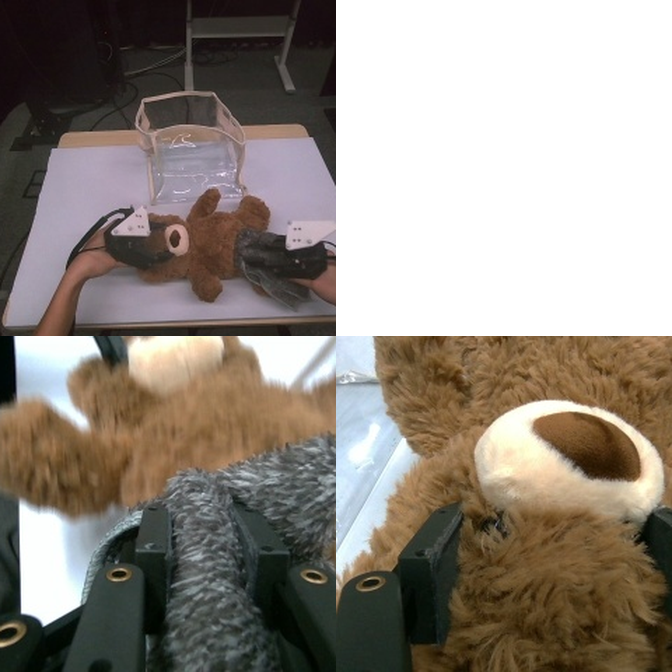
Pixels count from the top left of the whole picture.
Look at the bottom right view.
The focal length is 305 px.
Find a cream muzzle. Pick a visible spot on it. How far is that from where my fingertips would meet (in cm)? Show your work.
Where the fingertips would meet: pixel (552, 524), depth ≈ 11.4 cm
Cream muzzle: pixel (565, 455), depth ≈ 8.8 cm
Ahead = object depth - fingertip depth = 8.8 - 11.4 = -2.6 cm
Right of the fingertips ≈ 0.2 cm
Down from the fingertips ≈ -2.1 cm
Total distance = √(ahead² + right² + down²) = √((-2.6)² + 0.2² + (-2.1)²) = 3.3 cm
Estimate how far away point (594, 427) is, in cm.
9.3
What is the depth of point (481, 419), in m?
0.161
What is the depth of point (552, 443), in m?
0.090
